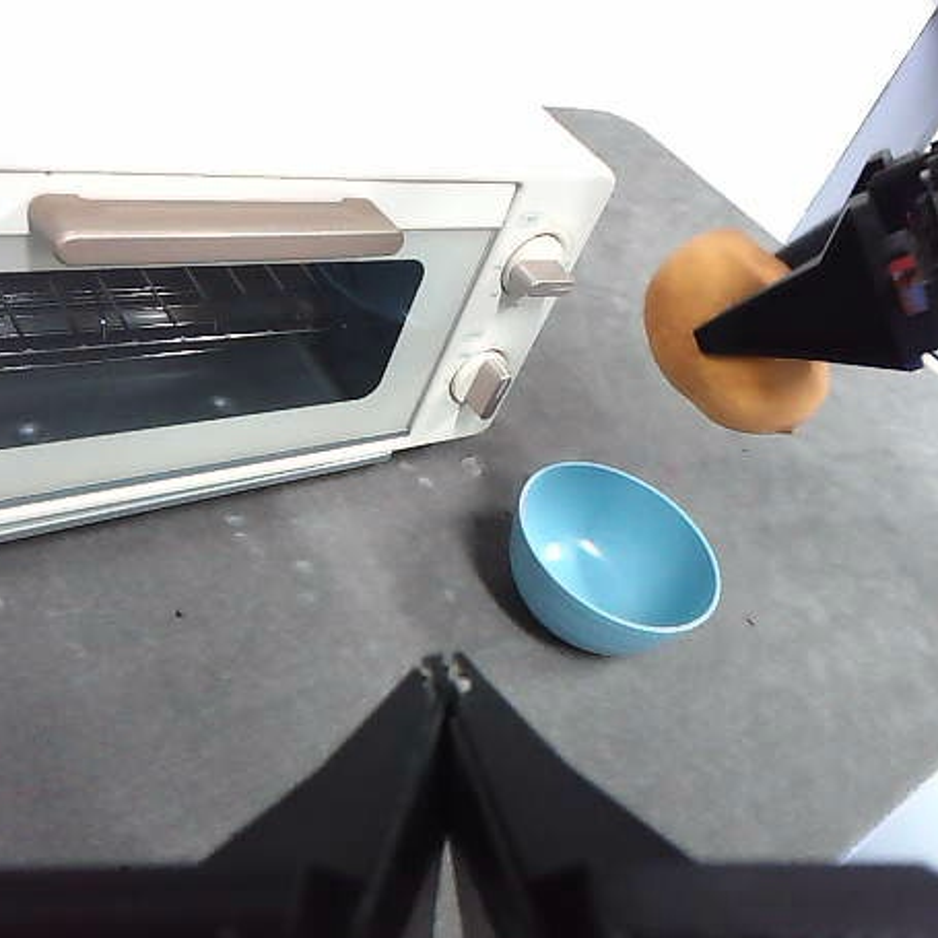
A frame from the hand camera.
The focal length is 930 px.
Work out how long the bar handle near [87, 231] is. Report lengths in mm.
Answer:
Looks like 134 mm.
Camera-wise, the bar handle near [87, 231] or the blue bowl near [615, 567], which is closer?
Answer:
Should be the bar handle.
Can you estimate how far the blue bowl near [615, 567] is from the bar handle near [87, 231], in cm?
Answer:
They're about 35.9 cm apart.
